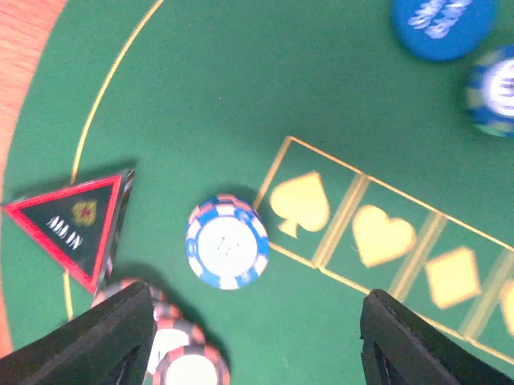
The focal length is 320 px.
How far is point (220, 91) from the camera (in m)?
0.158
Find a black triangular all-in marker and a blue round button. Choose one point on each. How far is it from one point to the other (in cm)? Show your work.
Black triangular all-in marker: pixel (74, 220), depth ≈ 15.4 cm
Blue round button: pixel (442, 30), depth ≈ 15.0 cm
Gap in the image plane ≈ 20.2 cm
Depth gap = 15.4 - 15.0 = 0.4 cm
Straight-line distance = √(gap in the image plane² + depth gap²) = √(20.2² + 0.4²) = 20.2 cm
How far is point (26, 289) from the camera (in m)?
0.168
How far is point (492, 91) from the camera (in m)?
0.144
